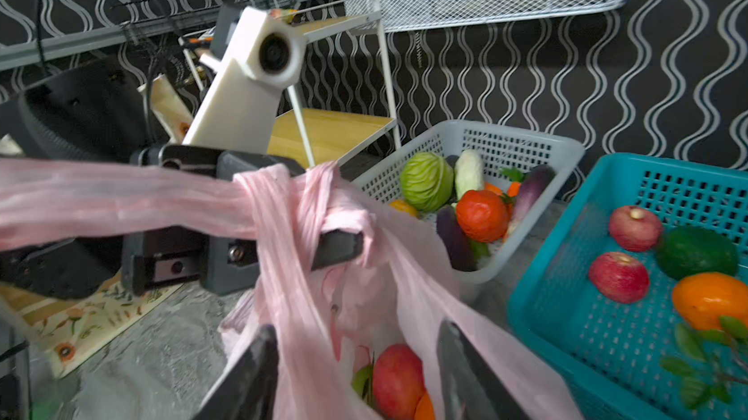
Operator: If I tell you to grab whichever is farther left in the image, which do you take, the orange toy fruit at (482, 211) or the red fruit at (616, 272)?
A: the orange toy fruit
B: the red fruit
Robot: A: the orange toy fruit
Operator: Suppose a toy car drives from the red fruit at (616, 272) straight to the photo's left side. Does it have to cross the middle of the photo?
A: yes
B: no
Robot: A: yes
